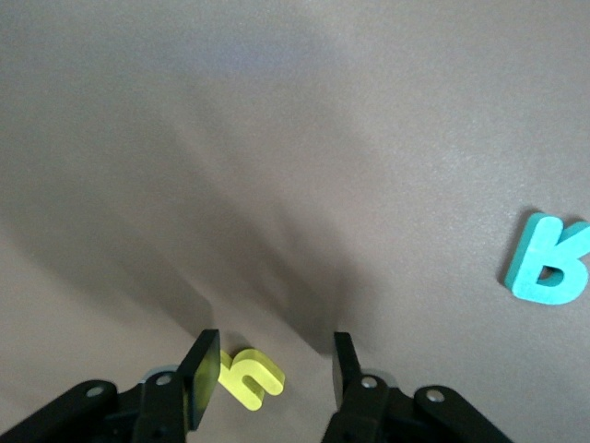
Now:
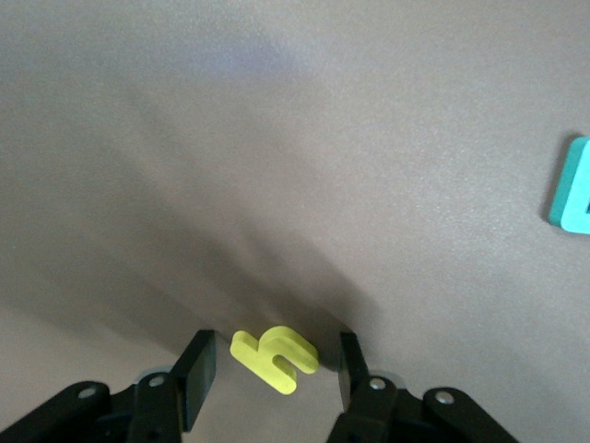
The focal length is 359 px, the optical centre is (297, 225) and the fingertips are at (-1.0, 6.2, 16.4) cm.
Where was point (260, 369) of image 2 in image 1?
[231, 385]
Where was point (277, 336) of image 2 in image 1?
[248, 359]
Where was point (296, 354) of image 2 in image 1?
[263, 377]
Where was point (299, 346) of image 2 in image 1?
[266, 370]
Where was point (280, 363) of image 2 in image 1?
[249, 382]
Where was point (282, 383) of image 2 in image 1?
[249, 400]
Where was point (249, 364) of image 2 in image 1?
[222, 380]
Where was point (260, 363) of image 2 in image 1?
[231, 380]
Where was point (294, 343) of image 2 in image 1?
[262, 367]
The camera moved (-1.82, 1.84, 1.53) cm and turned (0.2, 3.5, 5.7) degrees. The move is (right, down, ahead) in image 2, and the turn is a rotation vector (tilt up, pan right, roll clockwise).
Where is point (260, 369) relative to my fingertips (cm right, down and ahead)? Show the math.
Same point in image 1: (231, 385)
Lens distortion: small
Without the rotation = (231, 385) rotated by (-0.2, -3.5, -5.7) degrees = (225, 395)
Shift in x = 225 - 260 = -35 px
Pixels from centre = 225 - 297 = -72 px
Depth = (focal length · move right - pixels from centre · move ahead) / shift = (359 · (-1.82) - (-72) · 1.53) / (-35) = (-653.38 - (-110.16)) / (-35) = -543.22 / (-35) = 15.5 cm
Right of the camera = (x - centre x) · depth / focal length = (260 - 297) · 15.5 / 359 = -1.6 cm
Down from the camera = (y - centre y) · depth / focal length = (369 - 225) · 15.5 / 359 = 6.2 cm
Offset = (right, down, depth) - fingertips = (-1.6, 6.2, 15.5) - (-1.0, 6.2, 16.4) = (-0.6, 0.0, -0.9) cm
Would the fingertips close on that exact spot? yes
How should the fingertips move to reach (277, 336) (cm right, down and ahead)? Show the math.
Same point in image 1: (248, 359)
Lens distortion: small
Without the rotation = (248, 359) rotated by (-0.2, -3.5, -5.7) degrees = (239, 367)
Shift in x = 239 - 277 = -38 px
Pixels from centre = 239 - 297 = -58 px
Depth = (focal length · move right - pixels from centre · move ahead) / shift = (359 · (-1.82) - (-58) · 1.53) / (-38) = (-653.38 - (-88.74)) / (-38) = -564.64 / (-38) = 14.9 cm
Right of the camera = (x - centre x) · depth / focal length = (277 - 297) · 14.9 / 359 = -0.8 cm
Down from the camera = (y - centre y) · depth / focal length = (336 - 225) · 14.9 / 359 = 4.6 cm
Offset = (right, down, depth) - fingertips = (-0.8, 4.6, 14.9) - (-1.0, 6.2, 16.4) = (0.2, -1.6, -1.5) cm
Would the fingertips close on that exact spot? maybe
